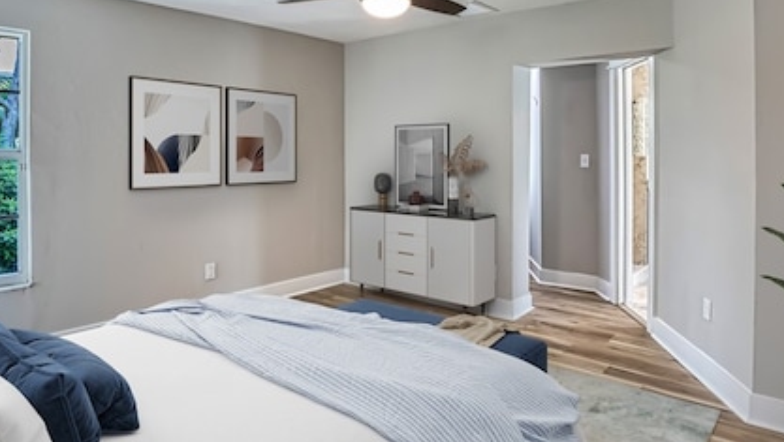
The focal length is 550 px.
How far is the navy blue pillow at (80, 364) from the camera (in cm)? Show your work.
Opposite edges: (11, 330), (137, 429)
Physical size ≈ 44.6 cm
Size in pixels = sqrt((137 - 11)^2 + (429 - 330)^2) = 160 px
Depth = focal length * physical size / size in pixels = 550 * 44.6 / 160 = 153.3 cm
